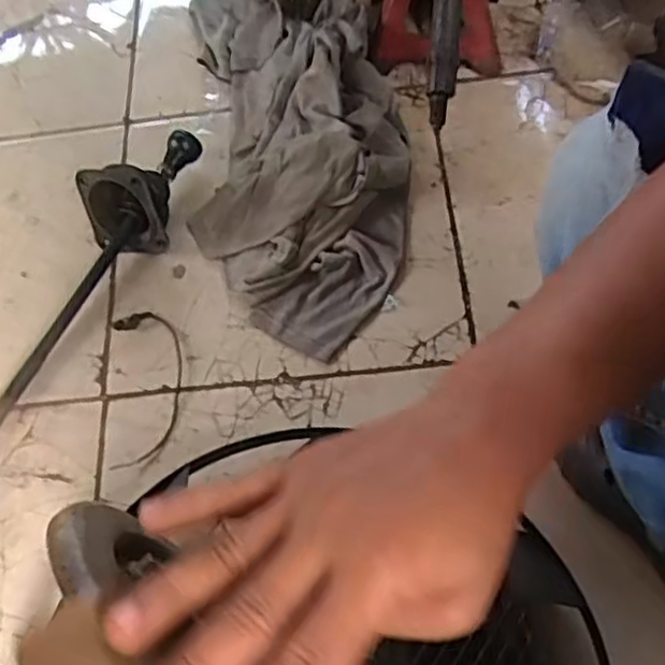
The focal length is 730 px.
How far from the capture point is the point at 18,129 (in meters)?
0.967

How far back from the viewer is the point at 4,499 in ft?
2.409

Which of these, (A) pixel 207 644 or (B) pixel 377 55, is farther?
(B) pixel 377 55

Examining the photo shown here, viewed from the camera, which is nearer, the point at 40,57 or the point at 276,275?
the point at 276,275

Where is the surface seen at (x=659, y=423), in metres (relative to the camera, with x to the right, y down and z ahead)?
(0.176, 0.050, 0.397)

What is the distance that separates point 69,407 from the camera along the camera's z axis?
2.557 feet

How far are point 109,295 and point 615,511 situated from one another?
580 mm

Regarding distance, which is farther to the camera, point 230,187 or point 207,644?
point 230,187

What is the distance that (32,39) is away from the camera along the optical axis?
102.6 centimetres

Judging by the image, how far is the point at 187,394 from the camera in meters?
0.775

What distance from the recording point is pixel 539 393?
28.7cm

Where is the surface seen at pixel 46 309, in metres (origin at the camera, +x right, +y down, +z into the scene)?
(-0.329, -0.026, 0.832)

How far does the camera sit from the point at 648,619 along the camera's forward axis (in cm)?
62.8

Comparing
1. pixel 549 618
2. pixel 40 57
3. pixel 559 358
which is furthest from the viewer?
pixel 40 57

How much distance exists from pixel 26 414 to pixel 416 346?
0.425m

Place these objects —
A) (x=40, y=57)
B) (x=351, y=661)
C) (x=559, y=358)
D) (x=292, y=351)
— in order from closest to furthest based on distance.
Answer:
(x=351, y=661) < (x=559, y=358) < (x=292, y=351) < (x=40, y=57)

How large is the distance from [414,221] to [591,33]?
0.342 meters

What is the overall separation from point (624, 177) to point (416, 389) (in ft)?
1.387

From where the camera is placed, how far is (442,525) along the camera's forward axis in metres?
0.260

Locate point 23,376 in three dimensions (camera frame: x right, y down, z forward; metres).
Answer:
(-0.337, 0.048, 0.784)

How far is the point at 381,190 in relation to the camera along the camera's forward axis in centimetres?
84.9

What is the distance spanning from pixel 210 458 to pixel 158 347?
160 mm

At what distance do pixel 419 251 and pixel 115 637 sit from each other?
0.653 meters
